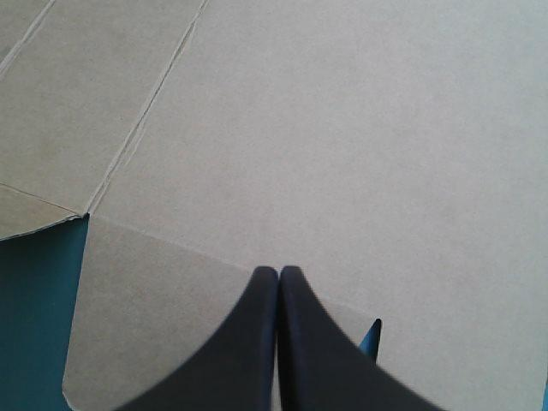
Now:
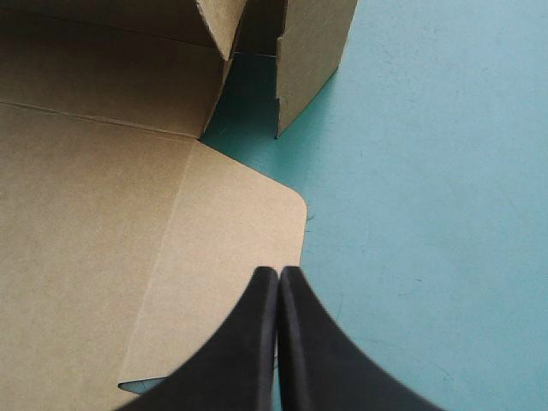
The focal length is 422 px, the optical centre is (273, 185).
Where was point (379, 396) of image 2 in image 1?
on the gripper
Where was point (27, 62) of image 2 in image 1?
out of view
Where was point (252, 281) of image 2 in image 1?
on the gripper
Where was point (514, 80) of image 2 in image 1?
out of view
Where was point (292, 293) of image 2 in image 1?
on the gripper
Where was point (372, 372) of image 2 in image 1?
on the gripper
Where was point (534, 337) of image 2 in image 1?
out of view
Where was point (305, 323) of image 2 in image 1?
on the gripper
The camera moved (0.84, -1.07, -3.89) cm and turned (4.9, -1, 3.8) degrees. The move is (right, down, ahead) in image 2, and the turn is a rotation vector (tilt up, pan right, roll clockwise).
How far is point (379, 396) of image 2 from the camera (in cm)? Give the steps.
Match in image 1: it moves with the camera, so can't triangulate
Estimated depth ~ 6.3 cm
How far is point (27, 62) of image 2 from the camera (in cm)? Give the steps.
Match in image 1: out of view, so can't triangulate
Estimated depth ~ 36.3 cm
